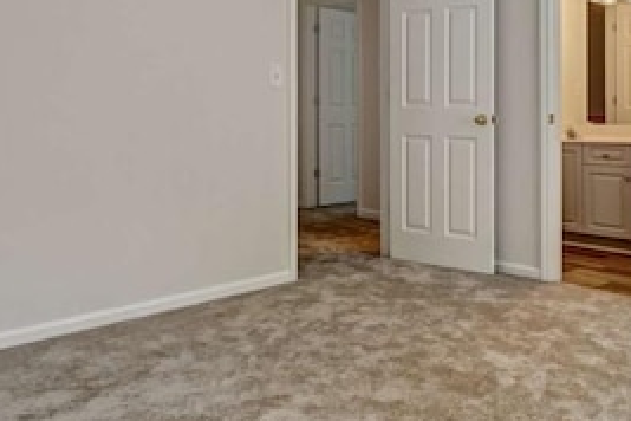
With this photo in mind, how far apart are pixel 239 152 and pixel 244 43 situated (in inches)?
22.9

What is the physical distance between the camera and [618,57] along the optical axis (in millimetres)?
5193

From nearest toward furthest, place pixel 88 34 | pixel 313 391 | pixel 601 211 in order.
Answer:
pixel 313 391, pixel 88 34, pixel 601 211

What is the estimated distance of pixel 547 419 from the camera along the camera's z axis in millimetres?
2086

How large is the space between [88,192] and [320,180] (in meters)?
3.89

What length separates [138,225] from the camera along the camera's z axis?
3383mm

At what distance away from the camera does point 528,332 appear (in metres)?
2.88

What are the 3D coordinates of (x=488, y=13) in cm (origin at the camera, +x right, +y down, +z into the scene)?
(101, -116, 371)

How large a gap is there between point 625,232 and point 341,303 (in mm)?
2508

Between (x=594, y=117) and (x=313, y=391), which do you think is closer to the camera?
(x=313, y=391)

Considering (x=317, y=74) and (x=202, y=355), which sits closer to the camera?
(x=202, y=355)

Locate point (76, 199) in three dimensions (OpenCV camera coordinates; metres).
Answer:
(-1.01, -0.07, 3.19)

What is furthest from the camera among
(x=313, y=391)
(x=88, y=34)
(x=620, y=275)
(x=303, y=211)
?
(x=303, y=211)

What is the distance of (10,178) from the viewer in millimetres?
3017

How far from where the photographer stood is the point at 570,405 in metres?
2.17

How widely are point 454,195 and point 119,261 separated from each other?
1882 millimetres

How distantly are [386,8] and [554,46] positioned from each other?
123 centimetres

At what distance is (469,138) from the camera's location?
12.9ft

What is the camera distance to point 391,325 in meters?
3.07

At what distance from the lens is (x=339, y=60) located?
7.06 metres

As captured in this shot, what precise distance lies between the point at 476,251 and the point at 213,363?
1.82 m

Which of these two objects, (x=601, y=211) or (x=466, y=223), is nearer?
(x=466, y=223)

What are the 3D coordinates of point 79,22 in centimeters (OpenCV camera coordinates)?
(-102, -85, 309)
